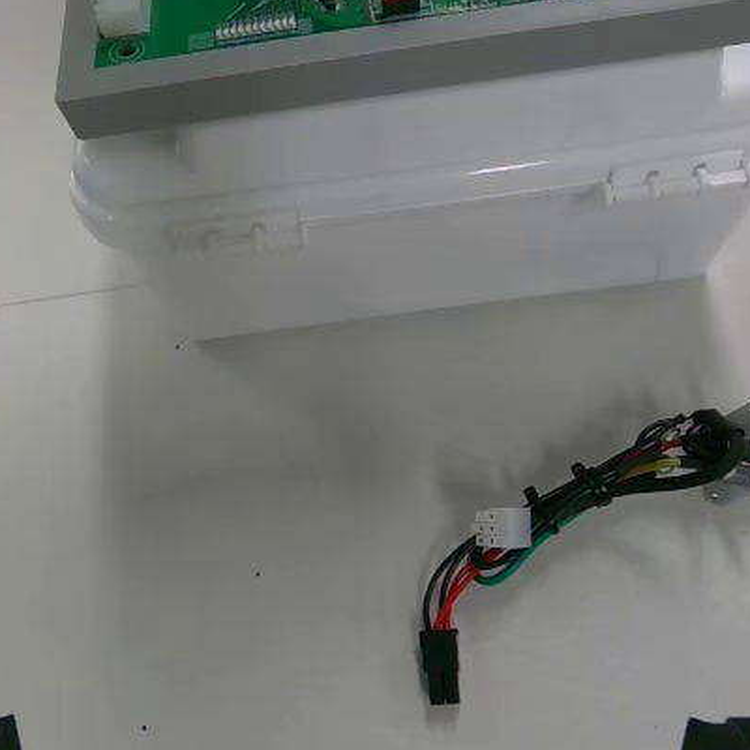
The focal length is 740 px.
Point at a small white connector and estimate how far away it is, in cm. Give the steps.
Position in the image: (490, 527)
Endpoints: (471, 531), (529, 527)
Span in pixels = sqrt((529 - 471)^2 + (531 - 527)^2) = 58 px
Physical span ≈ 2.1 cm
Distance from the camera = focal length * physical span / span in pixels = 740 * 2.1 / 58 = 26.8 cm
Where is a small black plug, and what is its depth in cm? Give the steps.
Position in the image: (439, 653)
Endpoints: (439, 630), (439, 704)
Span in pixels = 704 - 630 = 74 px
Physical span ≈ 2.5 cm
Distance from the camera = focal length * physical span / span in pixels = 740 * 2.5 / 74 = 25.0 cm
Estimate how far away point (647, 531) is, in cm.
28.4
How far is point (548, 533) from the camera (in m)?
0.268
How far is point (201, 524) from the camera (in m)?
0.300
